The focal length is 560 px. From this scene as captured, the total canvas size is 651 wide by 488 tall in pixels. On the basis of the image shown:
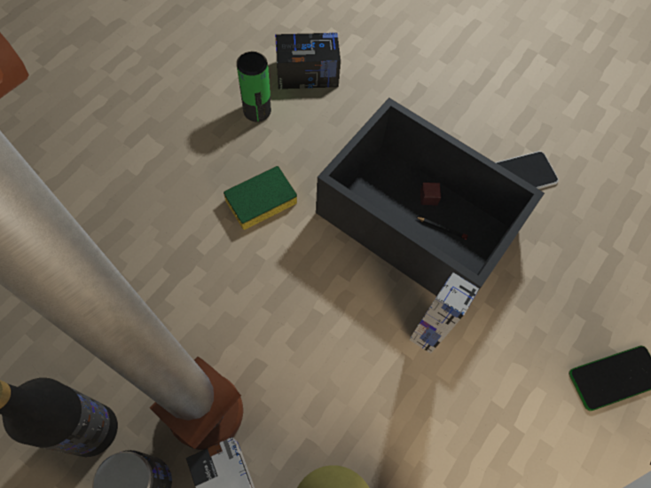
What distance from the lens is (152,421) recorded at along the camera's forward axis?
0.833 meters

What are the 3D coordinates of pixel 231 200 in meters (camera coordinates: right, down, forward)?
(-0.160, -0.074, 0.960)

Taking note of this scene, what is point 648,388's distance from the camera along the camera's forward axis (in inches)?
34.38

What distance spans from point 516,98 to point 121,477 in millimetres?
952

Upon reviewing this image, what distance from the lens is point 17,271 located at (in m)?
0.343

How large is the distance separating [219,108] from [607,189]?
0.741m

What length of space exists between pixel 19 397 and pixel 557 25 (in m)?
1.199

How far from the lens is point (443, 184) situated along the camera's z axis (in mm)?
1021

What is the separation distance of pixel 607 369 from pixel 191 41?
0.975 meters

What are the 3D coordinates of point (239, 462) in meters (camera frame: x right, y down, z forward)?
(-0.113, 0.290, 0.744)

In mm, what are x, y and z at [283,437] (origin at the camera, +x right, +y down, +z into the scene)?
(-62, 287, 830)

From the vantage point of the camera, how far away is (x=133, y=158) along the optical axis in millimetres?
1022

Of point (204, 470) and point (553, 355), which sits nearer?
point (204, 470)

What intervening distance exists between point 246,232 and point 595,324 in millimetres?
604

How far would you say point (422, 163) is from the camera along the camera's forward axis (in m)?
1.011

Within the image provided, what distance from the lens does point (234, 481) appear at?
28.92 inches

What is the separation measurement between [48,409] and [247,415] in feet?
0.966

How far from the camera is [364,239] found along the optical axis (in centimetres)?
94.2

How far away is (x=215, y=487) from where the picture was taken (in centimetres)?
73.1
